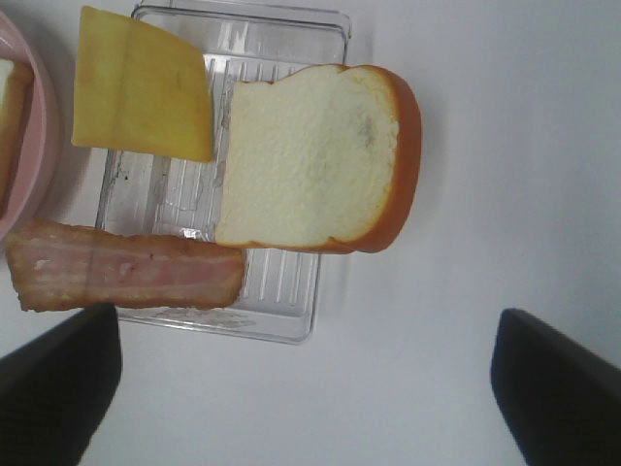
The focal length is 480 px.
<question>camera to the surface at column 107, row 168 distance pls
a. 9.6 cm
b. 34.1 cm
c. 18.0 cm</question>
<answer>b</answer>
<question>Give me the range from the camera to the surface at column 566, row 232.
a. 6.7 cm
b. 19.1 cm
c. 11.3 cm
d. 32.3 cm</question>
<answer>d</answer>
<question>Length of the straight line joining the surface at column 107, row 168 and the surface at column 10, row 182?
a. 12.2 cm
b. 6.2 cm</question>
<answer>b</answer>
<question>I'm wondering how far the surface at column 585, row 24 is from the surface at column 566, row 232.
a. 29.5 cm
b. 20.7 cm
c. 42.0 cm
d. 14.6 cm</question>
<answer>d</answer>
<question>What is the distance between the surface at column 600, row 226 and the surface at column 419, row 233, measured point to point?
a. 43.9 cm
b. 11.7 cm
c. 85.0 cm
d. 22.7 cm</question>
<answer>b</answer>
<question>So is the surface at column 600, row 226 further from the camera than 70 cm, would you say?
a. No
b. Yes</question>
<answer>a</answer>
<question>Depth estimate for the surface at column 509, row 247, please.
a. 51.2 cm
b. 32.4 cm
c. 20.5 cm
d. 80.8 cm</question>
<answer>b</answer>
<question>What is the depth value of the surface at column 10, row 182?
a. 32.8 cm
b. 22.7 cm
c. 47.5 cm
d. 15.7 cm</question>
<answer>a</answer>
